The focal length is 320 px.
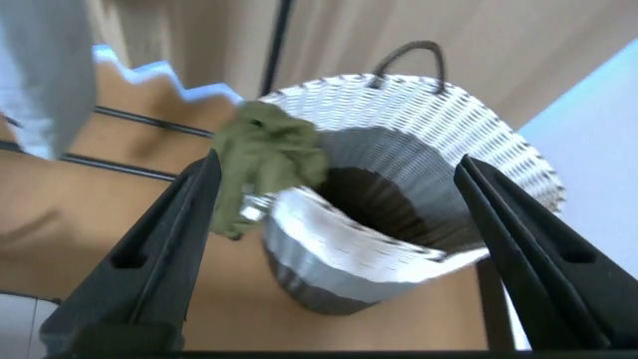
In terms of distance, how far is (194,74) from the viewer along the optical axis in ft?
2.978

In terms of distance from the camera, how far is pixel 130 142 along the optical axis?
2.603ft

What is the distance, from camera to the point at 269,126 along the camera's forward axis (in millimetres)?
378

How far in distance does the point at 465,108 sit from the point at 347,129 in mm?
215

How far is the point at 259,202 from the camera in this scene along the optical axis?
391mm

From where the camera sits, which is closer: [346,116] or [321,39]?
[346,116]

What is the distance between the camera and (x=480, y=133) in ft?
1.927

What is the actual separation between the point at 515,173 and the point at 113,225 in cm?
80.0

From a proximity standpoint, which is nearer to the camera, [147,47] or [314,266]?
[314,266]

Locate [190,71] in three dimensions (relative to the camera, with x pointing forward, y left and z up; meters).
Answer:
(0.898, 0.357, 0.310)

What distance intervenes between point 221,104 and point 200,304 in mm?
544

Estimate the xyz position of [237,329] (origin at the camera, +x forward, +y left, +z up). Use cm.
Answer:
(68.3, 17.1, -31.1)

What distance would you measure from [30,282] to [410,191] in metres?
0.792

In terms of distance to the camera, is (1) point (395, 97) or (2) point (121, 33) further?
(2) point (121, 33)

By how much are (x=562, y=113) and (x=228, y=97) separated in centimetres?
86.2

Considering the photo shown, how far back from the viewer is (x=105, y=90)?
843 mm

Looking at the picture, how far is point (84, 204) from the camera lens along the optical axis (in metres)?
0.693

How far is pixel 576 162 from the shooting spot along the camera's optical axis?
0.720 metres

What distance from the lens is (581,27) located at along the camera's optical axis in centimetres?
67.0

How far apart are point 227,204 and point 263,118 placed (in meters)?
0.117

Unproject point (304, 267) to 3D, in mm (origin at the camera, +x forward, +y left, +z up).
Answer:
(516, 23, -136)
